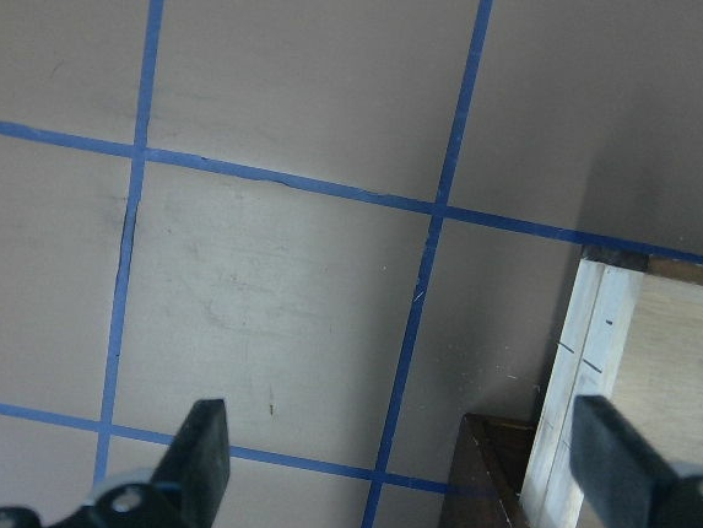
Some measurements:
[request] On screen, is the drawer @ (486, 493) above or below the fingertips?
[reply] below
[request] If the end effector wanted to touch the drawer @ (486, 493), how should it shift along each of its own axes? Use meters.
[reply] 0.072 to the right, then 0.164 down, then 0.207 forward
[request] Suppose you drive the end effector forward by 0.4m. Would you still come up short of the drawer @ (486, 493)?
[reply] nope
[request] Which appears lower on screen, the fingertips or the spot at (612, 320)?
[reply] the fingertips
